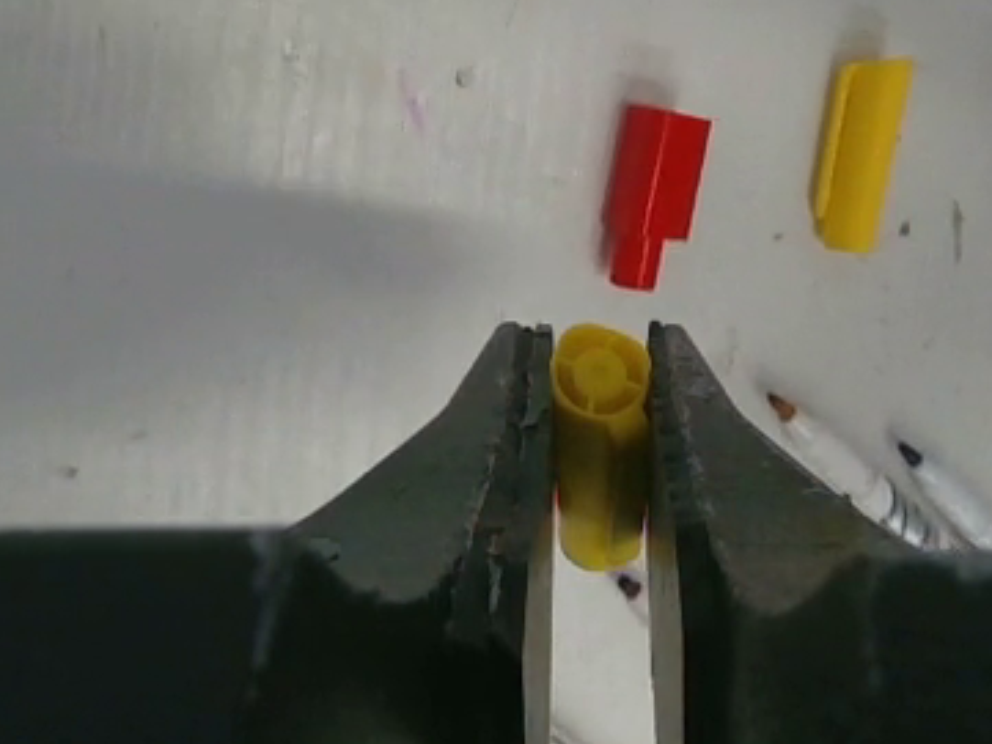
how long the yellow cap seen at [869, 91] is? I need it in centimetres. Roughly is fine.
4
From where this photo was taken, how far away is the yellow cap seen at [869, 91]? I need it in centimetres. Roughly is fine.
22
